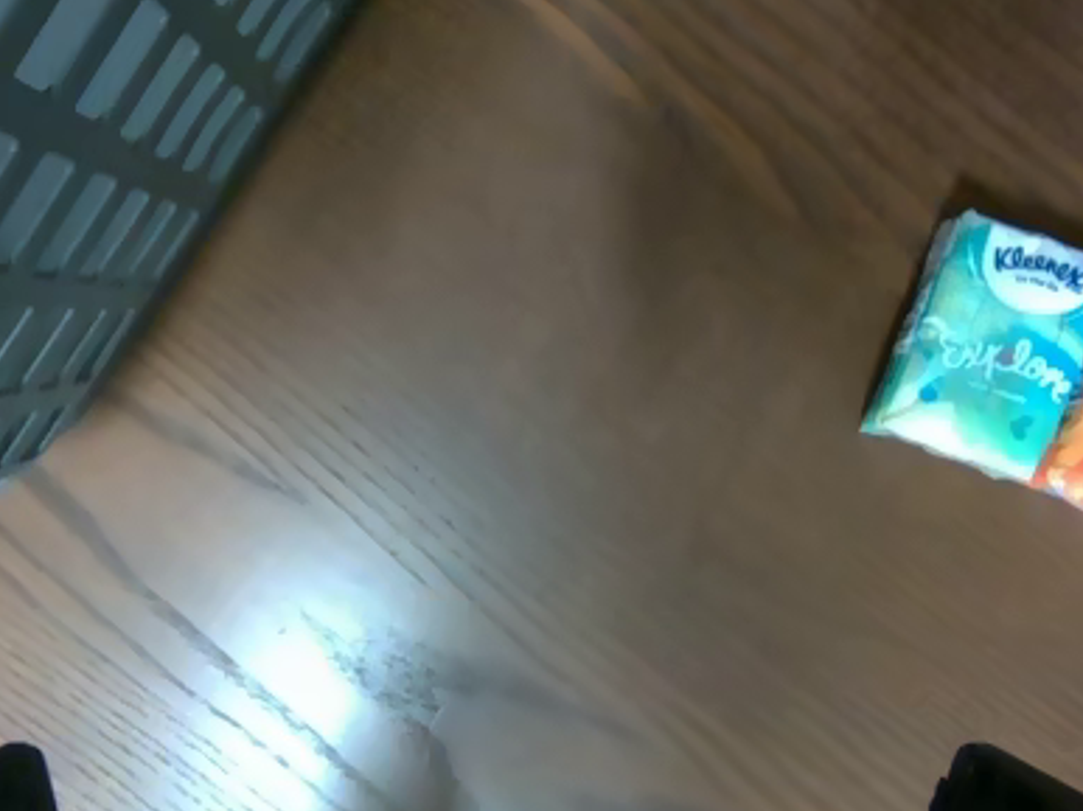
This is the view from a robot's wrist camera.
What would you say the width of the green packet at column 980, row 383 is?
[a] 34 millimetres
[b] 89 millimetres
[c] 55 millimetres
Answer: c
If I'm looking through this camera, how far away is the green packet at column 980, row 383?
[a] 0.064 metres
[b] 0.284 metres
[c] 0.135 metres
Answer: b
